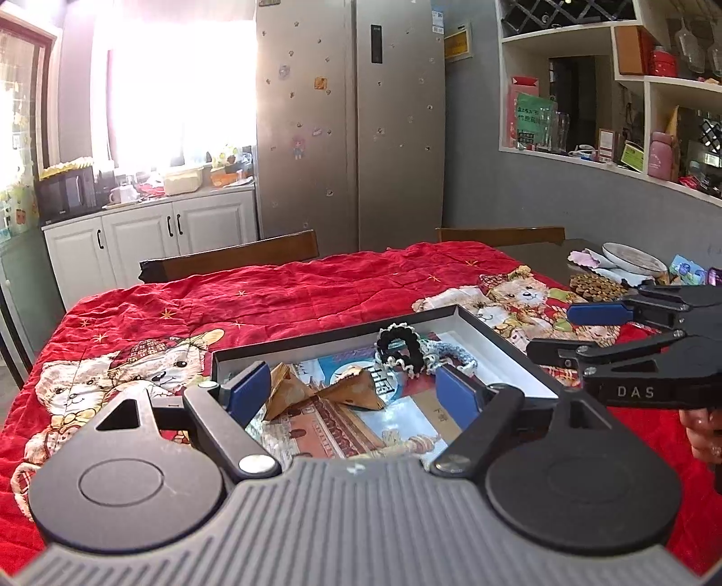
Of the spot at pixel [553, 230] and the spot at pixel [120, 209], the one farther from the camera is the spot at pixel [120, 209].
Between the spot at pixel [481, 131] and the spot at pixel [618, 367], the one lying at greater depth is the spot at pixel [481, 131].
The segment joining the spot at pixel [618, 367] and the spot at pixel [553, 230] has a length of 1.0 m.
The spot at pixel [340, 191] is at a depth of 1.5 m.
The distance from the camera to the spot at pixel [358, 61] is 1.3 m.
